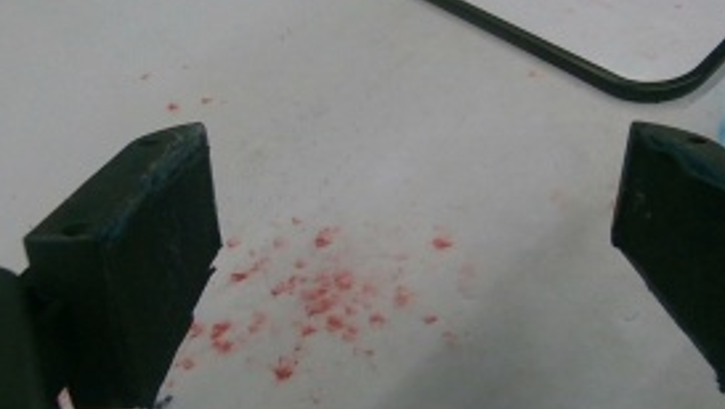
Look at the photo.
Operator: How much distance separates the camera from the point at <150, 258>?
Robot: It's 8.4cm away.
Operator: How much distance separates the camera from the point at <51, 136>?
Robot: It's 21.1cm away.
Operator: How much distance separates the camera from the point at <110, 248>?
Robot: It's 7.4cm away.
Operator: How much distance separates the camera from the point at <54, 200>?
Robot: It's 19.2cm away.
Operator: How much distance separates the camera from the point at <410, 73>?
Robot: It's 18.9cm away.
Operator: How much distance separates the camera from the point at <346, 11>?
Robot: It's 21.4cm away.
